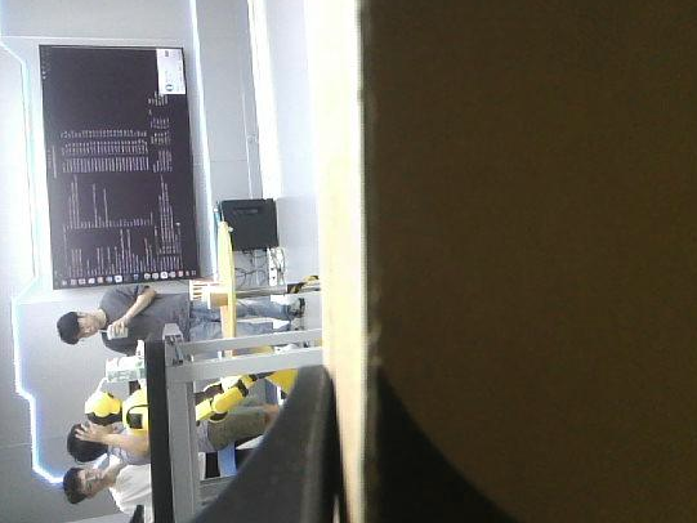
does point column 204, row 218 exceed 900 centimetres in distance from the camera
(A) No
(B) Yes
(A)
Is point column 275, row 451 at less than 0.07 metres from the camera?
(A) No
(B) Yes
(A)
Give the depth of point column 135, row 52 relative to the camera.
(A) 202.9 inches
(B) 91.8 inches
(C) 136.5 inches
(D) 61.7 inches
(A)
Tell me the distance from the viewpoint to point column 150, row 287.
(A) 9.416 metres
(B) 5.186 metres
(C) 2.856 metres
(B)
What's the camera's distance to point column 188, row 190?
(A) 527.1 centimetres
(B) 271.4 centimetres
(A)
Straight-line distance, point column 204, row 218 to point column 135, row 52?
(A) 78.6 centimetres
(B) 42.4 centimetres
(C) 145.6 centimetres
(C)
